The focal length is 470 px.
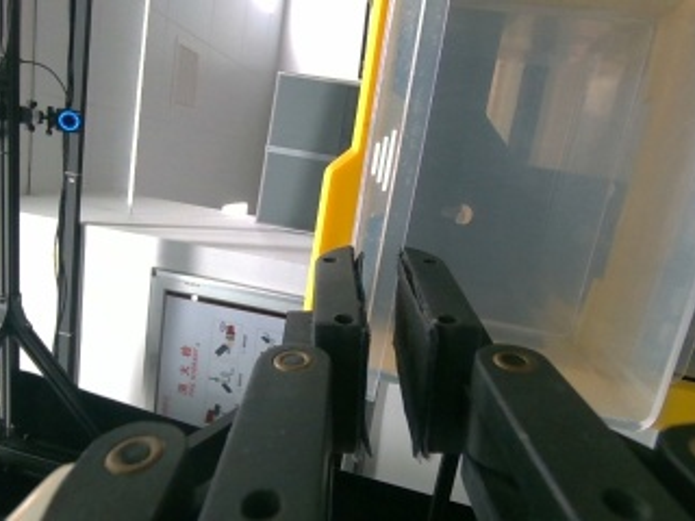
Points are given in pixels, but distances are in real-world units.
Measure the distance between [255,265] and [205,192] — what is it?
1401 millimetres

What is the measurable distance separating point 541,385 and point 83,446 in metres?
1.666

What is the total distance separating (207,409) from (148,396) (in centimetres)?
22.5

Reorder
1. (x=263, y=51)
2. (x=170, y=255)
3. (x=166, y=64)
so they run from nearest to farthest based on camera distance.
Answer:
(x=170, y=255), (x=166, y=64), (x=263, y=51)

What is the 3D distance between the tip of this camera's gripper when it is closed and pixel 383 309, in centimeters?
0.5

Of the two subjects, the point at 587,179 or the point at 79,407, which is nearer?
the point at 587,179

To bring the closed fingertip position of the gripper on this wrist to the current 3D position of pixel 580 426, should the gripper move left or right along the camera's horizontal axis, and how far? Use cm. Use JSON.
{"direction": "right", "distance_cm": 2.4}

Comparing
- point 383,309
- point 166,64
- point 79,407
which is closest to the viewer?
point 383,309

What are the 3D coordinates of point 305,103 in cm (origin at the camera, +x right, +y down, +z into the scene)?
(-18.9, -69.3, 206.7)

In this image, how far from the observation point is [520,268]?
169 mm

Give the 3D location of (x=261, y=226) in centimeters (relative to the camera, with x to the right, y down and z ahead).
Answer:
(-39.5, -15.4, 215.0)

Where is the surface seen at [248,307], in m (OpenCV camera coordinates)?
(-0.323, 0.152, 1.524)

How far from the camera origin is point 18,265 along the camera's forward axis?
4.288ft

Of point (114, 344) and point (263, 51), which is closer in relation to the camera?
point (114, 344)

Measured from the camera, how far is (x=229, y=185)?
9.654 feet

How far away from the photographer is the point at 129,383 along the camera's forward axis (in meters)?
1.665

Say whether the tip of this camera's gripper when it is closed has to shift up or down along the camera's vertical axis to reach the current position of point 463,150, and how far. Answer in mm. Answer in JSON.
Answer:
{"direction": "up", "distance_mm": 45}

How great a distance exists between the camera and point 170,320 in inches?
62.55

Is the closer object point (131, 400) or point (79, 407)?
point (79, 407)

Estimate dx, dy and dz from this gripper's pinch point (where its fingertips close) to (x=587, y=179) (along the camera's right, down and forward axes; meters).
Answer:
(0.076, -0.035, 0.048)

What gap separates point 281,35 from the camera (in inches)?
127.07

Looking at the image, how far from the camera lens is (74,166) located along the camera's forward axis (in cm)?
149.9

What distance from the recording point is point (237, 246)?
1622 mm

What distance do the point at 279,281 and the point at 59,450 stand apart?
2.785ft

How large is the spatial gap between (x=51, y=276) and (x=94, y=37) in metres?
0.822

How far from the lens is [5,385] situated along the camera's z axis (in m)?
1.374

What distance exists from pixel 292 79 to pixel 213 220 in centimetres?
71.9
